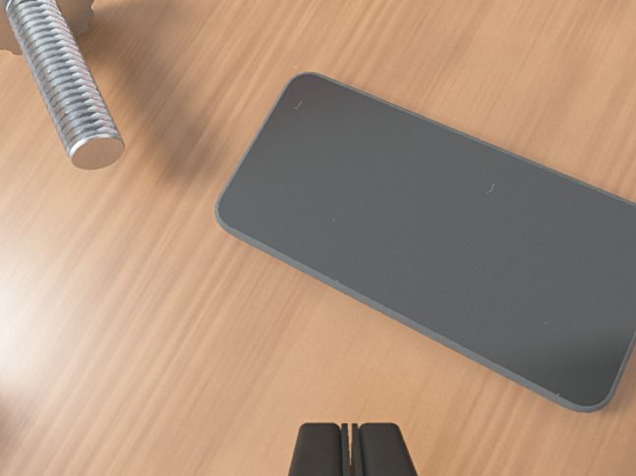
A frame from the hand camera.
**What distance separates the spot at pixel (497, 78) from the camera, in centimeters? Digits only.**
19.7

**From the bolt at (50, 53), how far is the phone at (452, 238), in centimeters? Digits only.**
15.9

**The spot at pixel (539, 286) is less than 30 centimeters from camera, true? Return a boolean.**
True

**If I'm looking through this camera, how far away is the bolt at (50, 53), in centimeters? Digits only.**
19.1

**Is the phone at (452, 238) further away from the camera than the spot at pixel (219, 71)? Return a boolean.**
False

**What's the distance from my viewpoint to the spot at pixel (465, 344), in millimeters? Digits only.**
167

